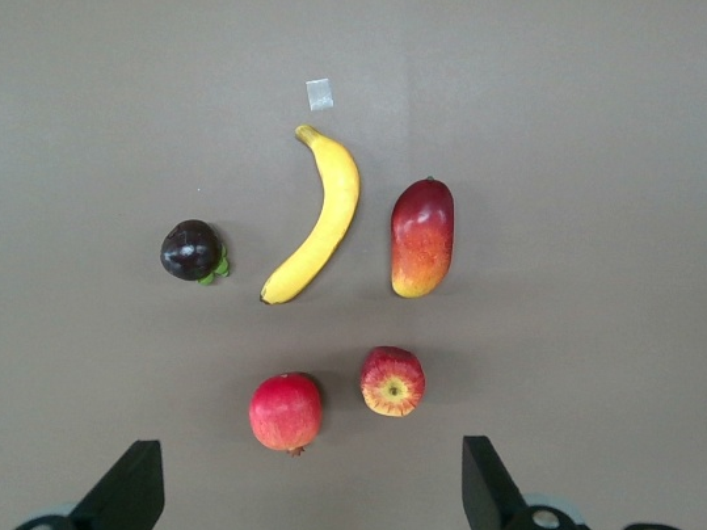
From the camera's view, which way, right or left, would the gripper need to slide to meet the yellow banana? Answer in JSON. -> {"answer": "left"}
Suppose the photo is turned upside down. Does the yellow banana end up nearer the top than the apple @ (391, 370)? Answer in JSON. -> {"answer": "no"}
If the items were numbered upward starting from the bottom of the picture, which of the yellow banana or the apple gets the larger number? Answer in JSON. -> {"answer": "the yellow banana"}
